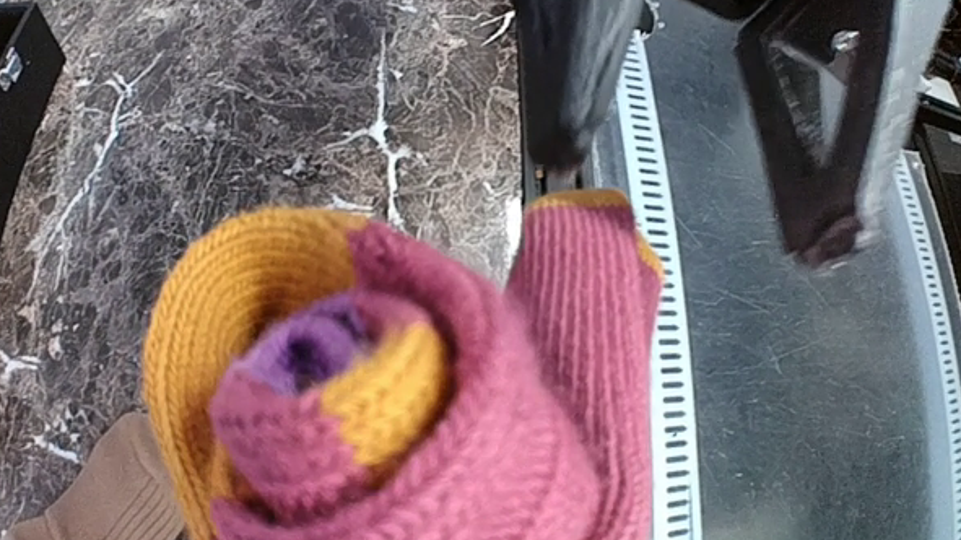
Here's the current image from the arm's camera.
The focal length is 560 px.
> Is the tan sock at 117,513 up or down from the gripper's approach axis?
down
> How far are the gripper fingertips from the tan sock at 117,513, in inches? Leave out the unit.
12.5
